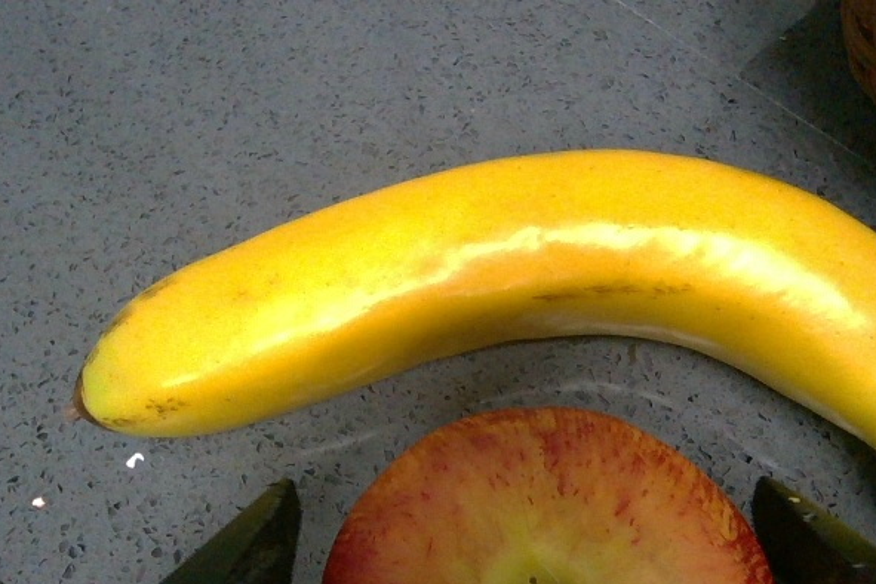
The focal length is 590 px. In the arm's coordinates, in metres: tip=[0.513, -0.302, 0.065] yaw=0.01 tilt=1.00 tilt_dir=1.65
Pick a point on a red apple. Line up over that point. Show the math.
Red apple: at (552, 580)
Where the gripper would land: (513, 488)
Gap right in the image ≈ 0.004 m
Gap up in the image ≈ -0.018 m
Image right, in the arm's axes = (cos(yaw), sin(yaw)) = (cos(0.01), sin(0.01)) = (1.000, 0.010)
Image up, in the arm's axes = (-sin(yaw), cos(yaw)) = (-0.010, 1.000)
Move = gap right × image right + gap up × image up = 0.004 × (1.000, 0.010) + (-0.018) × (-0.010, 1.000) = (0.004, -0.018) m
Target = tip + move = (0.513, -0.302) + (0.004, -0.018) = (0.517, -0.320) m
Distance to move = √(0.004² + (-0.018)²) = 0.018 m
Lined up before the move (within 0.02 m)? 0.018 < 0.02, so yes
